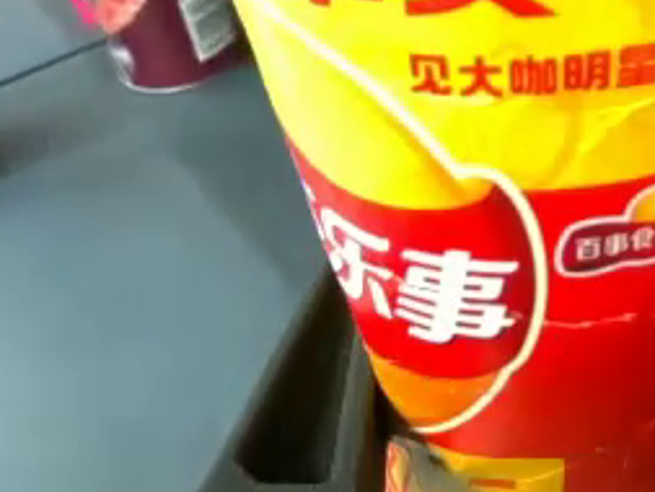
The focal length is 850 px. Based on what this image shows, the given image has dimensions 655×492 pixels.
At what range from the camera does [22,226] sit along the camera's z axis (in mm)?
377

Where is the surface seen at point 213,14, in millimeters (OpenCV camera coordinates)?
(-51, -109, 421)

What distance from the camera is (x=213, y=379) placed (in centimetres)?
29.8

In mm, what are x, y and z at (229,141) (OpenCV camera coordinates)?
(-41, -46, 394)

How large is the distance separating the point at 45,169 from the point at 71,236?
5.2 centimetres

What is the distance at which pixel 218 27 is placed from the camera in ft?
1.39

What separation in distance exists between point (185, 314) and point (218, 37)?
0.16m

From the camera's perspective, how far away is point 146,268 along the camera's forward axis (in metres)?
0.34

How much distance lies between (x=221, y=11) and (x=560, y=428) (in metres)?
0.37

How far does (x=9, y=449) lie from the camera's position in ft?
0.96

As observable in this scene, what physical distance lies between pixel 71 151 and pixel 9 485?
0.564 ft

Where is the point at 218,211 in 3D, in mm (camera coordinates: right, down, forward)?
(-42, -14, 361)

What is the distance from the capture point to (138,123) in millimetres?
415

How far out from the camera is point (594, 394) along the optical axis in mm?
83

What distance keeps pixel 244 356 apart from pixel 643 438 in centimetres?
22.4

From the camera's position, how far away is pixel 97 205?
37.7 cm

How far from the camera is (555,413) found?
8.5cm
